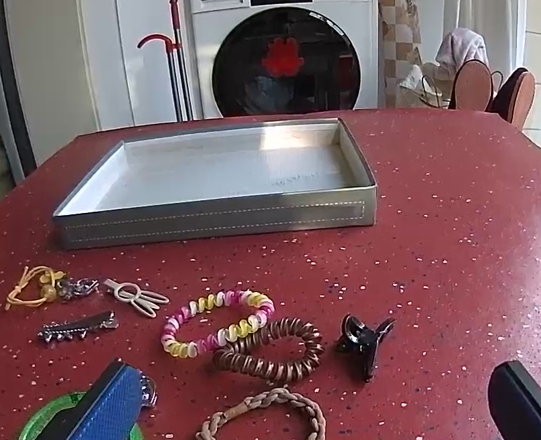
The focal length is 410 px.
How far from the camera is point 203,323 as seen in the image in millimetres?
259

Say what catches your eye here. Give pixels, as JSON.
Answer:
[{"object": "brown coil tie", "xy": [271, 351]}, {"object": "pink-yellow bracelet", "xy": [217, 321]}]

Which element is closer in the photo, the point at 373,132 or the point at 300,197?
the point at 300,197

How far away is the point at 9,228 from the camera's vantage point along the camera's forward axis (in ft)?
1.371

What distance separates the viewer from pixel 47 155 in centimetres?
115.9

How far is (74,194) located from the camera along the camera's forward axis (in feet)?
1.270

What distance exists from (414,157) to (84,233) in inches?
14.68

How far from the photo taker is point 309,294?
10.78 inches

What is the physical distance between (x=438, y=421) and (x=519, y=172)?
356 millimetres

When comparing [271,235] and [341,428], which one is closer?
[341,428]

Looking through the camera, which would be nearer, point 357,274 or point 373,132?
point 357,274

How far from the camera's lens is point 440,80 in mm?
1060

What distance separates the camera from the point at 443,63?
104.1 centimetres

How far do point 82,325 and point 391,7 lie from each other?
1.379 m

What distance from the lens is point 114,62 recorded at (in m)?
1.231

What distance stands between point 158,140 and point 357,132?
0.269 metres

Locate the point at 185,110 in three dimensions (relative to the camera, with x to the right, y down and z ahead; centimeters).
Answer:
(-25.7, -32.7, 119.1)

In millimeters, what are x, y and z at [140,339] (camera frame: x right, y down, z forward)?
(-85, 76, 249)
